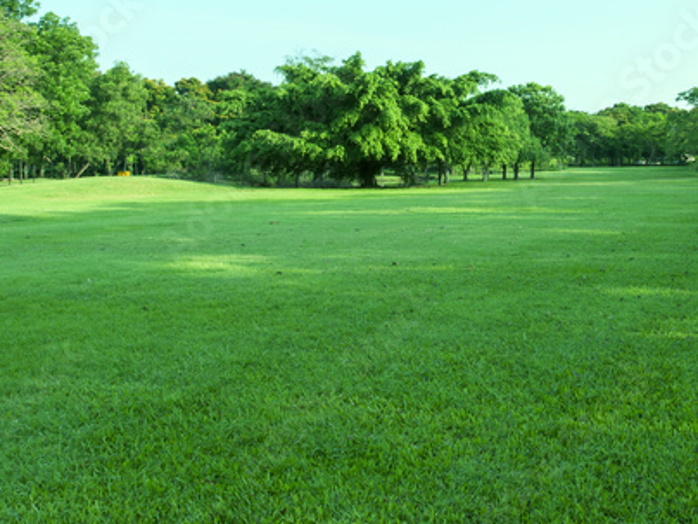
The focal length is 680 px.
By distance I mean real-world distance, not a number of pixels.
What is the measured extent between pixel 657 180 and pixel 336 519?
51.4m

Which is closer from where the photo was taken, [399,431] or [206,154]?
[399,431]

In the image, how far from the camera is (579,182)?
4635 centimetres

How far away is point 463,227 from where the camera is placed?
51.6 feet

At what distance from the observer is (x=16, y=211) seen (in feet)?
79.7

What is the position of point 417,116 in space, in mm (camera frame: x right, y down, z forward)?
(4425, -9191, 41339)

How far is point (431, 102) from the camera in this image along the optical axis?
138ft

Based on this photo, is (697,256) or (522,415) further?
(697,256)

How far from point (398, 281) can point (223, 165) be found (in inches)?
1840

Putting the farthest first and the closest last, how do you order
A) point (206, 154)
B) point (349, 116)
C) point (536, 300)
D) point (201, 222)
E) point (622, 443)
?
point (206, 154)
point (349, 116)
point (201, 222)
point (536, 300)
point (622, 443)

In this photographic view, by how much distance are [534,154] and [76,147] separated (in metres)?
37.7

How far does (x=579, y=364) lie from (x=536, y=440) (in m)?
1.50

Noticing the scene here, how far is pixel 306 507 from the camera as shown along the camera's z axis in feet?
11.2

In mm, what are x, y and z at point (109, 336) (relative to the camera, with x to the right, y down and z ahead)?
(-2118, 605, 6664)

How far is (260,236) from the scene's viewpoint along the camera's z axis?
1487 cm

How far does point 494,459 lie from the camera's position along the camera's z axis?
3.76 meters

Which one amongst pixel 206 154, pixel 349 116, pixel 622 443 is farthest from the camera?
pixel 206 154

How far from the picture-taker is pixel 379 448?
400 centimetres

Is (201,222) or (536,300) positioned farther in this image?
(201,222)

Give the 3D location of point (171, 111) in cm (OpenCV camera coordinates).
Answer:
(-1784, -1598, 7124)

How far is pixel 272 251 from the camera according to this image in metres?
12.2

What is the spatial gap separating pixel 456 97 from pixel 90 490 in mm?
43113

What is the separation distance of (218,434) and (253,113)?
43.6 metres
